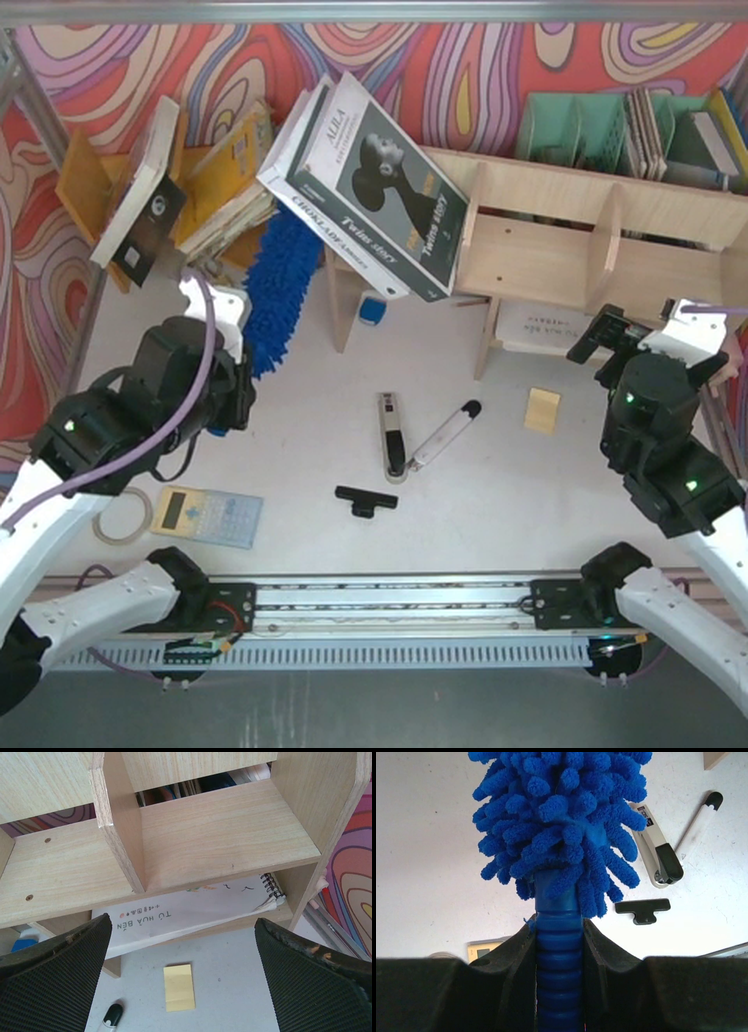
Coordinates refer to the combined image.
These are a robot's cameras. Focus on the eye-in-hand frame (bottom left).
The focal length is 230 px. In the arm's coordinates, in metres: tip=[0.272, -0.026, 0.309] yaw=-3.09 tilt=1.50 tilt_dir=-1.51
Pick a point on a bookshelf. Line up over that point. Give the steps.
Bookshelf: at (221, 828)
Where the gripper would land: (214, 1007)
Gap right in the image ~ 0.035 m
Gap up in the image ~ 0.147 m
Image right, in the arm's axes = (cos(yaw), sin(yaw)) = (cos(-3.09), sin(-3.09)) = (-0.999, -0.052)
Image up, in the arm's axes = (-sin(yaw), cos(yaw)) = (0.052, -0.999)
Move = gap right * image right + gap up * image up = 0.035 * (-0.999, -0.052) + 0.147 * (0.052, -0.999) = (-0.027, -0.149) m
Target = tip + move = (0.272, -0.026) + (-0.027, -0.149) = (0.245, -0.175) m
Length of the move = sqrt((-0.027)**2 + (-0.149)**2) = 0.151 m
Lined up already (within 0.02 m)? 0.151 >= 0.02, so no
